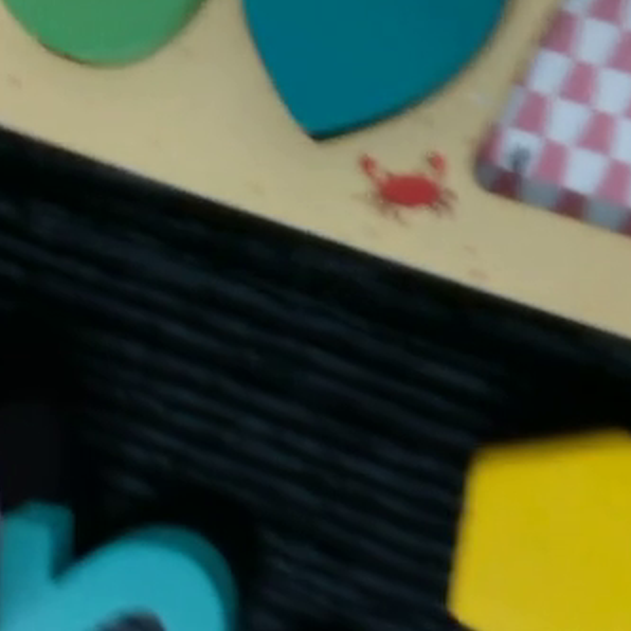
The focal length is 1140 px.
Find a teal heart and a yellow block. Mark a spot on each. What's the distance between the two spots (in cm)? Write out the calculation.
Teal heart: pixel (360, 36), depth ~ 13.0 cm
Yellow block: pixel (588, 575), depth ~ 13.8 cm
Gap in the image plane ~ 6.8 cm
Depth gap = 13.8 - 13.0 = 0.8 cm
Distance = sqrt(gap in the image plane**2 + depth gap**2) = sqrt(6.8**2 + 0.8**2) = 6.8 cm
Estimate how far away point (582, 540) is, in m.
0.138
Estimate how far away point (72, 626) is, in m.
0.157
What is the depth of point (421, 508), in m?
0.152
